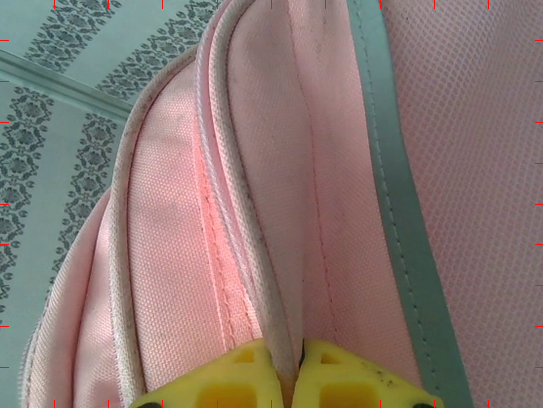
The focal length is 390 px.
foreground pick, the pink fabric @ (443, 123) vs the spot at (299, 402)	the spot at (299, 402)
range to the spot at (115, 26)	65cm
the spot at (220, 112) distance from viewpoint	9cm
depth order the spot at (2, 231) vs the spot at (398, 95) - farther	the spot at (2, 231)
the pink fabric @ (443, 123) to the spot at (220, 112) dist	6cm
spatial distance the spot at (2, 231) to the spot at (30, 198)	8cm
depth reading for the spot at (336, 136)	11cm
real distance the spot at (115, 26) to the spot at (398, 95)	67cm
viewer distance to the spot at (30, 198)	77cm
